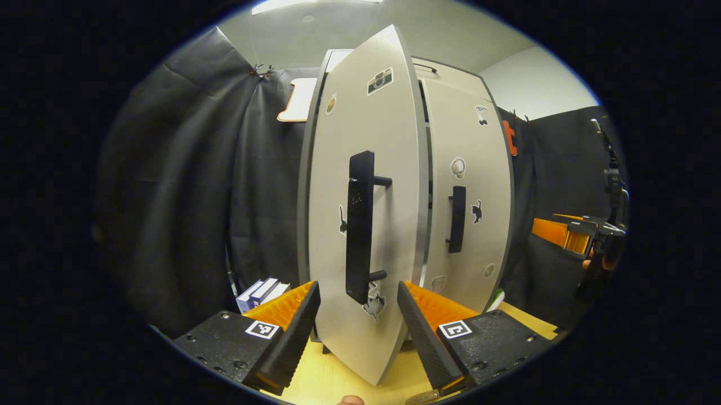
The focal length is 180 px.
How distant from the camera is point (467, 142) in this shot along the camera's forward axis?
0.333 meters

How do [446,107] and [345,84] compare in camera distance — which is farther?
[446,107]

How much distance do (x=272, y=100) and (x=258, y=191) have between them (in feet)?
1.644

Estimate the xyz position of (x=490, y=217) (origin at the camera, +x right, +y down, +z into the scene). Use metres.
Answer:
(0.300, 0.033, 0.333)

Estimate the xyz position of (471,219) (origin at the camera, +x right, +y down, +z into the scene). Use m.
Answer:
(0.237, 0.033, 0.326)

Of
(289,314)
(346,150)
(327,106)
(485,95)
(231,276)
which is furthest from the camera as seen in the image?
(231,276)

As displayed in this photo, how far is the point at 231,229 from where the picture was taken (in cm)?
59.3

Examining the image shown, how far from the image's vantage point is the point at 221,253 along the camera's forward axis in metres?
0.511

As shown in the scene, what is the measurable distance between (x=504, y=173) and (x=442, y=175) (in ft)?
0.692

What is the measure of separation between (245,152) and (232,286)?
0.680m

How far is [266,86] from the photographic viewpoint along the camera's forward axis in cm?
63.3

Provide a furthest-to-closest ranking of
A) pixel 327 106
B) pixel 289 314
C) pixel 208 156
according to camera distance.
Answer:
1. pixel 208 156
2. pixel 327 106
3. pixel 289 314

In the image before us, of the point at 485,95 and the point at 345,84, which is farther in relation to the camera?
the point at 485,95

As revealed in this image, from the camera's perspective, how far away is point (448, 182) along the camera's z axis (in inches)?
12.68

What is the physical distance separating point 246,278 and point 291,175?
0.559 m

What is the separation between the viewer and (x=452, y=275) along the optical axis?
1.056ft

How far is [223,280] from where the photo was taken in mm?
496

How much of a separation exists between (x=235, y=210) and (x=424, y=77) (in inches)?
33.19

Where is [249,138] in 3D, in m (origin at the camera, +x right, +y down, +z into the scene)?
(-0.478, -0.330, 0.631)

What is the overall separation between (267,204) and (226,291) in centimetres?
46.9

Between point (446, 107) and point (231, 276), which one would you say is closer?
point (446, 107)

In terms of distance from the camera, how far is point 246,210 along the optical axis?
64.3 centimetres

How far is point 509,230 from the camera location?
1.110ft
